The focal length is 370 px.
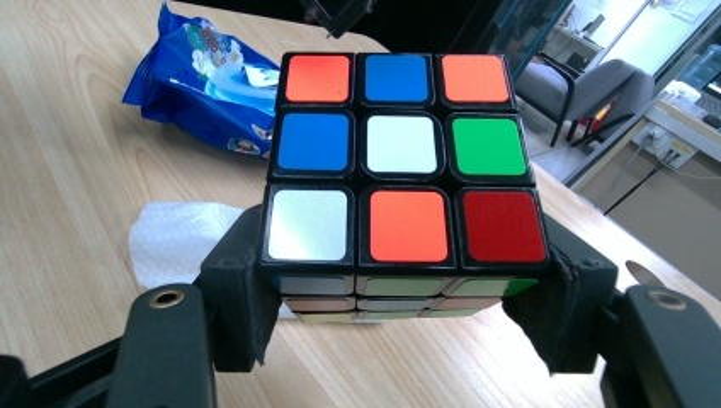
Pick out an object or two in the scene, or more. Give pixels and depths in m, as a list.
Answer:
- cube [405, 160]: 0.078 m

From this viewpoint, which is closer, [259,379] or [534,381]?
[259,379]

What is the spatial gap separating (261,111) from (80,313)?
153mm

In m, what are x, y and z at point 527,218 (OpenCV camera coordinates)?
(0.034, 0.003, 0.074)

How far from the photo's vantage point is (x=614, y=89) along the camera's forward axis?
3.038m

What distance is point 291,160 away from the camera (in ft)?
0.255

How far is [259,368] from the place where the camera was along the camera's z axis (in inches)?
6.33

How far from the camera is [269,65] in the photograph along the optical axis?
0.326 metres

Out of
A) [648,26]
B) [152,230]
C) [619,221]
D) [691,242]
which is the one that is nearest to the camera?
[152,230]

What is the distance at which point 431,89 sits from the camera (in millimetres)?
86

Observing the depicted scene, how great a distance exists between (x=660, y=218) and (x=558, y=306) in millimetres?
1580

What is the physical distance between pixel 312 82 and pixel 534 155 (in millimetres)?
2873

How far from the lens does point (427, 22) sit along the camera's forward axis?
1356mm

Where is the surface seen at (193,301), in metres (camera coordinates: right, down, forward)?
(-0.028, 0.016, 0.062)

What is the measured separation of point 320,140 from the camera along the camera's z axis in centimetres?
7.9

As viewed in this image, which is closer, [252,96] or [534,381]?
[534,381]

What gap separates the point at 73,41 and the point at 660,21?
15.519ft

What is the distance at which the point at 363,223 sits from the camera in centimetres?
7.2
